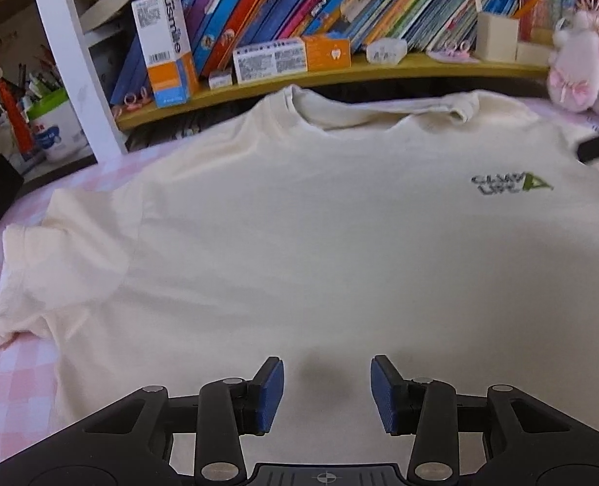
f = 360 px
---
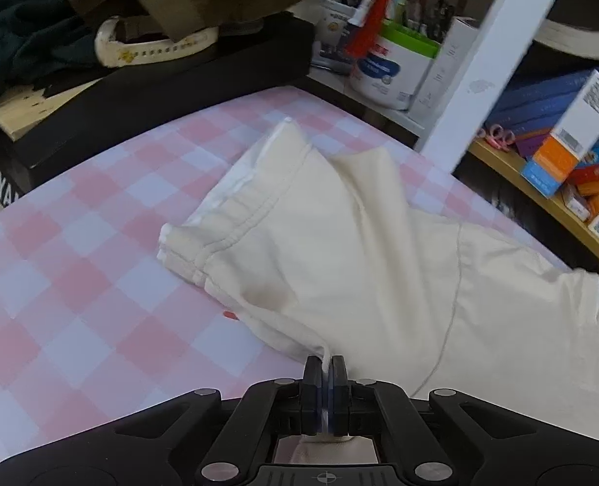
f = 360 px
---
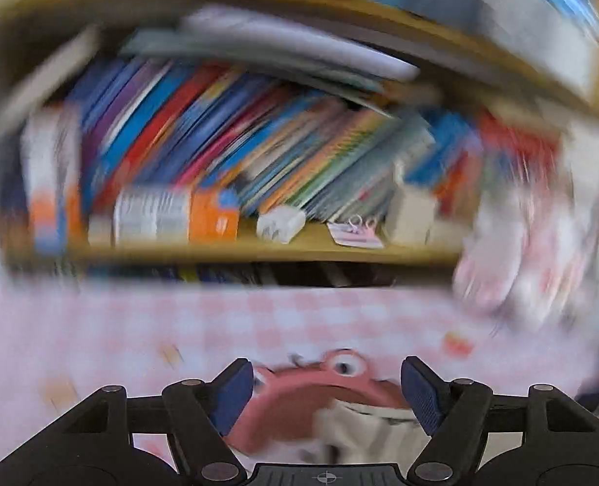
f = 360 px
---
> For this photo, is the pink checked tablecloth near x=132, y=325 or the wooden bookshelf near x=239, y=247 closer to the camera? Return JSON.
{"value": "pink checked tablecloth"}
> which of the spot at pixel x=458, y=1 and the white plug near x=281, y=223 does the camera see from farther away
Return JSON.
{"value": "white plug near x=281, y=223"}
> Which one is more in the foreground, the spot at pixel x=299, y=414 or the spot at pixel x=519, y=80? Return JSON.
{"value": "spot at pixel x=299, y=414"}
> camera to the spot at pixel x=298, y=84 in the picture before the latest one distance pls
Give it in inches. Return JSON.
{"value_in": 17}
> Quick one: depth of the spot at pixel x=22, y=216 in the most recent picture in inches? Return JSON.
{"value_in": 15}
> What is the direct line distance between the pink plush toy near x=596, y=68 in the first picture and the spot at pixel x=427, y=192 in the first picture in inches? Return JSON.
{"value_in": 14}
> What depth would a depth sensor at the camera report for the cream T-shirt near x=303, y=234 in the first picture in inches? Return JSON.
{"value_in": 10}
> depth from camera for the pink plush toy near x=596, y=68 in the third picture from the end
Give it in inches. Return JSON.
{"value_in": 13}
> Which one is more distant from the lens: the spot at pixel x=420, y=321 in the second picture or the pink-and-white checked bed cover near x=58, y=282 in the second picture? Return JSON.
{"value": "spot at pixel x=420, y=321 in the second picture"}
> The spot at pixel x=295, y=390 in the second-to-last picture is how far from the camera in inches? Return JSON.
{"value_in": 4}
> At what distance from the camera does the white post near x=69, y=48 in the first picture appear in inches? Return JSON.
{"value_in": 13}
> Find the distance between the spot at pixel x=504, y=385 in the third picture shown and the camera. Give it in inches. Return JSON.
{"value_in": 13}
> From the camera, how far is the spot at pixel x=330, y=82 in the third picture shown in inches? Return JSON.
{"value_in": 15}
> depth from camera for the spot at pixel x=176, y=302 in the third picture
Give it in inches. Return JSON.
{"value_in": 15}
